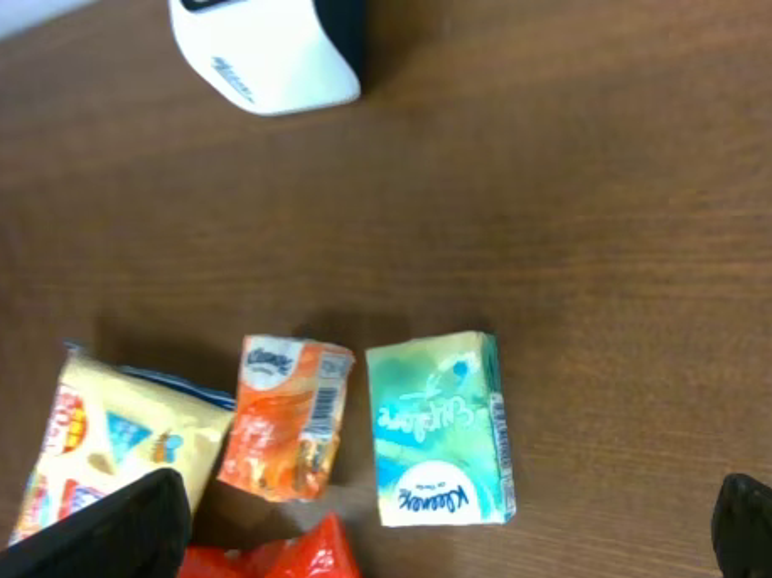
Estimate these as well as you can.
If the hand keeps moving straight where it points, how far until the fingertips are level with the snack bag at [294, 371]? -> Only counting the approach direction, the snack bag at [294, 371] is forward of the fingertip plane by 13.8 cm.
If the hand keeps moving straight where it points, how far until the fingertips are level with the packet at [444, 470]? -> Only counting the approach direction, the packet at [444, 470] is forward of the fingertip plane by 9.2 cm.
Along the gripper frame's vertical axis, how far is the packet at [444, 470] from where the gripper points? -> In the gripper frame, the vertical correction needed to align with the packet at [444, 470] is 7.5 cm down.
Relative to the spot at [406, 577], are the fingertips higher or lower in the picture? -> The fingertips are higher in the picture.
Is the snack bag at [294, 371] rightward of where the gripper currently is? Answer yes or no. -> No.
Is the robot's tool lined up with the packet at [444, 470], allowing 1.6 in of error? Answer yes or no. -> No.
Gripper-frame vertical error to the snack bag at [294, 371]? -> The TCP, moving up or down in the gripper's own frame to center on the snack bag at [294, 371], needs to go 6.0 cm down.
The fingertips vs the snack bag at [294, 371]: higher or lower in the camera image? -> The fingertips are lower in the camera image.
